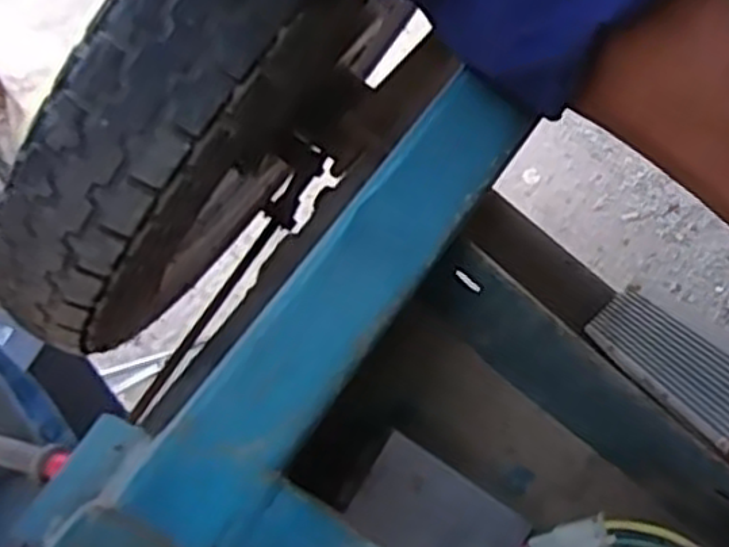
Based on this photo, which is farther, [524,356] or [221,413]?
[524,356]

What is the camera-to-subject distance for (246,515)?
11.46 inches

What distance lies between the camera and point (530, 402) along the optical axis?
1.490ft

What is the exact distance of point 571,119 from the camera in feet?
5.517

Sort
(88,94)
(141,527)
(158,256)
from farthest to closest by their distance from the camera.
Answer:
(158,256)
(88,94)
(141,527)

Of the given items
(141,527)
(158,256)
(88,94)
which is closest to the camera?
(141,527)

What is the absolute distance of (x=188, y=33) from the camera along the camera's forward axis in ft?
1.310

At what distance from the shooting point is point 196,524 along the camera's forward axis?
28.7 centimetres

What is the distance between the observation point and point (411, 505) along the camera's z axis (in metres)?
0.395

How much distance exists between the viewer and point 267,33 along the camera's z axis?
40.4cm

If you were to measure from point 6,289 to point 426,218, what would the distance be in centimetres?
26.9

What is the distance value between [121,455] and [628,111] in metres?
0.230

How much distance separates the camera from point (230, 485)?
0.958ft

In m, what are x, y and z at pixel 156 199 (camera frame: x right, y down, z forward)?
(-0.089, -0.031, 0.430)

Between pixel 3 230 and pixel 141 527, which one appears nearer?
pixel 141 527

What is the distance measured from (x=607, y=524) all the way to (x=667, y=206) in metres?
1.252

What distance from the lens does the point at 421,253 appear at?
330 mm

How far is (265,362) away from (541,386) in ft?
0.590

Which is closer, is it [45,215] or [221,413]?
[221,413]

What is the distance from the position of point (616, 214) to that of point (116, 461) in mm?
1307

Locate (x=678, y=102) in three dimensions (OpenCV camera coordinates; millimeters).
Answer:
(119, -65, 322)

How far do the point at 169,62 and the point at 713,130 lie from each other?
0.226m

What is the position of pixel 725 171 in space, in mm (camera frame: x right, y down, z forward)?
(141, -41, 327)
